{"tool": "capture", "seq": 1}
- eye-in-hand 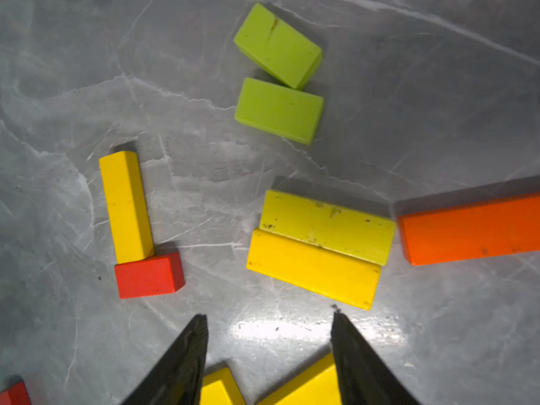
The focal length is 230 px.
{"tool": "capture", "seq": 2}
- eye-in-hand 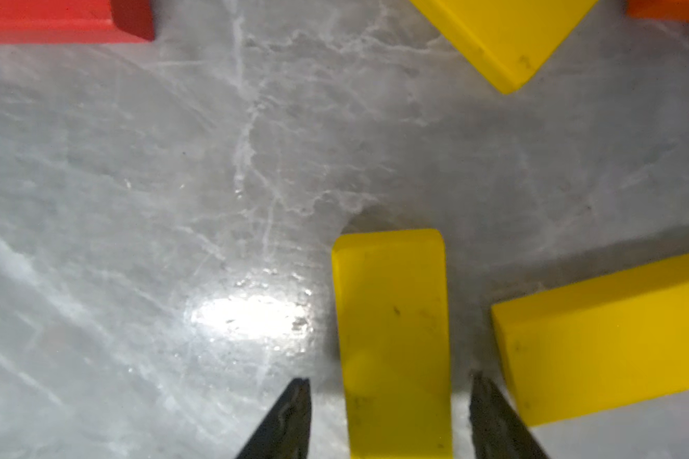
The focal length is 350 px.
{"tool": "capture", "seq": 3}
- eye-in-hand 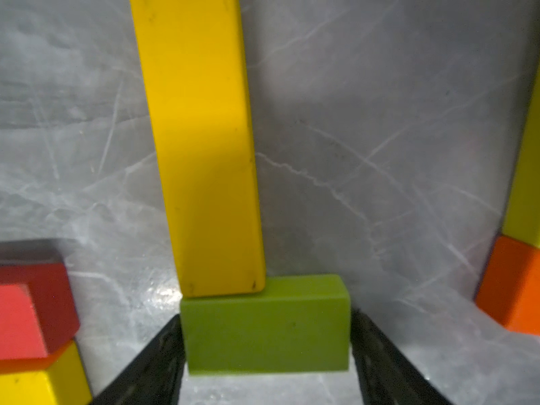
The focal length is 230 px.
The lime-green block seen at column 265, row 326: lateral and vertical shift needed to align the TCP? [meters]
0.002 metres right and 0.015 metres up, then it's aligned.
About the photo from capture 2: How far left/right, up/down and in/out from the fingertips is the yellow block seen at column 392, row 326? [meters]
0.004 metres right, 0.017 metres up and 0.008 metres forward to reach the yellow block seen at column 392, row 326.
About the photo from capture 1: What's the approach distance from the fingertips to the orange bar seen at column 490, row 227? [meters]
Around 0.052 metres forward.
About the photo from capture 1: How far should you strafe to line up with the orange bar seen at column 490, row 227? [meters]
Best guess: 0.136 metres right.
